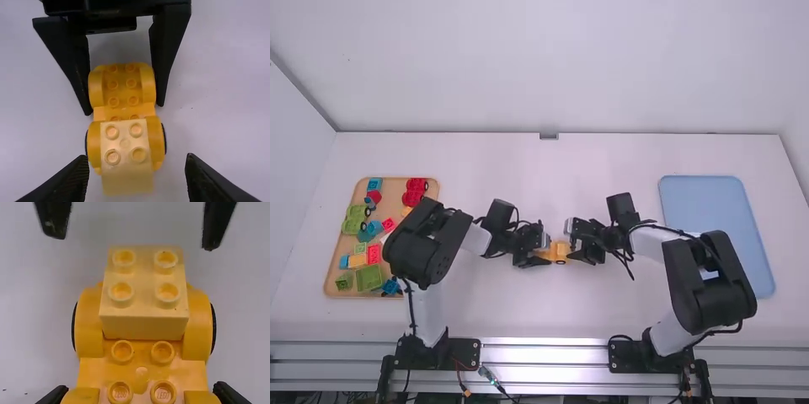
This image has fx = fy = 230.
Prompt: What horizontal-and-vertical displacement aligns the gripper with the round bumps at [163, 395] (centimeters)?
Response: Right by 0.9 cm, then up by 0.8 cm

